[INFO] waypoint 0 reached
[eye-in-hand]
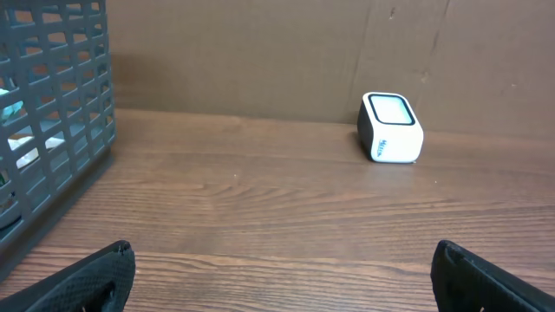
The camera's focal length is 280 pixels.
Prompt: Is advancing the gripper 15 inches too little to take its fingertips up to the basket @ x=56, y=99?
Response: No.

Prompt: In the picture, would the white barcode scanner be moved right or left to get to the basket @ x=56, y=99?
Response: Left.

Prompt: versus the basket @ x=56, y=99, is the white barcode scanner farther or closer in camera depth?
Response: Farther.

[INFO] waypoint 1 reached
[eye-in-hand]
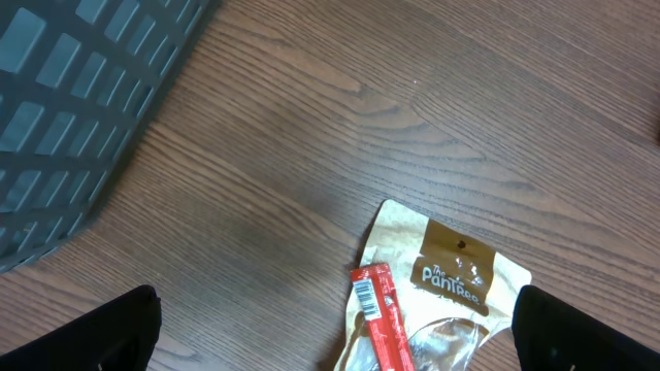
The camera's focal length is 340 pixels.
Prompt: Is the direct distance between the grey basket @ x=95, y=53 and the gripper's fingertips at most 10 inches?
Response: Yes.

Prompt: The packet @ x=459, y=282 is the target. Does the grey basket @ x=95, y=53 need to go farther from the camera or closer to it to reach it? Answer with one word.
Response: Farther.

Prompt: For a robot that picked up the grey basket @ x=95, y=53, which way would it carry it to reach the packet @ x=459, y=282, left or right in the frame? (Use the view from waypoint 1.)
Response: Right.

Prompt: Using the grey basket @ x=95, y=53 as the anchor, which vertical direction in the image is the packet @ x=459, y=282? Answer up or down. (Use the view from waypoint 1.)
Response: Down.

